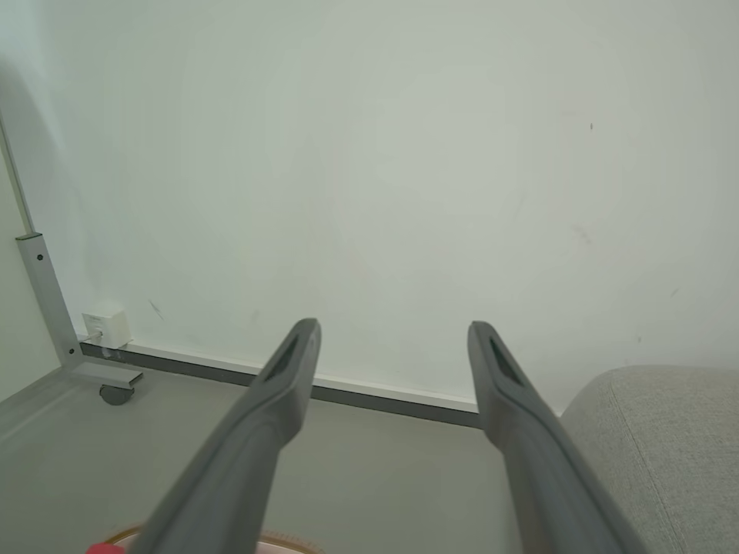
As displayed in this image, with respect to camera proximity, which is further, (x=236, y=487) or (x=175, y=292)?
(x=175, y=292)

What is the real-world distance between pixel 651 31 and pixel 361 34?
40.6cm

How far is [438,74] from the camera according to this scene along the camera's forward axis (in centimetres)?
58.1

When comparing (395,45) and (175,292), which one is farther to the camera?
(175,292)

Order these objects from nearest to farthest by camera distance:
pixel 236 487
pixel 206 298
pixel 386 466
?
pixel 236 487 < pixel 386 466 < pixel 206 298

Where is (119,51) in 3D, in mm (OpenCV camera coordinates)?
(-456, -411, 731)

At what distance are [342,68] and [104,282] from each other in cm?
76.1

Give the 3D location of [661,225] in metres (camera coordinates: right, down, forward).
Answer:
(0.449, -0.081, 0.544)

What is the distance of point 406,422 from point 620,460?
0.523 m

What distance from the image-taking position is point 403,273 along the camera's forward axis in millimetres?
701

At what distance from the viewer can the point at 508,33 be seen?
1.757ft

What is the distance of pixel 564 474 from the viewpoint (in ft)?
0.195

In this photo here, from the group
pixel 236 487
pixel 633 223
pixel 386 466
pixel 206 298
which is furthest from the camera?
pixel 206 298

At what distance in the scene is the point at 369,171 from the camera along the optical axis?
66.1 centimetres

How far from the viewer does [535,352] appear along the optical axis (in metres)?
0.673

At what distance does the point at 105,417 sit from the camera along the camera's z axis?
2.701 feet

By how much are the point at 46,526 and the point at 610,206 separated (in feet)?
3.386

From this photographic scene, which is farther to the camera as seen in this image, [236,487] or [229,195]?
[229,195]

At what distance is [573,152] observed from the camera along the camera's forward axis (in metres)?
0.554

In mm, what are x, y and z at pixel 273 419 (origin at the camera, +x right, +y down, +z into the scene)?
(-21, 31, 80)

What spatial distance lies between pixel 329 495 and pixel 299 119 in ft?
2.140

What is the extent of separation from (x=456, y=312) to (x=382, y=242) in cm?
18.9

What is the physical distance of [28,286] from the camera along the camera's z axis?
0.785 m
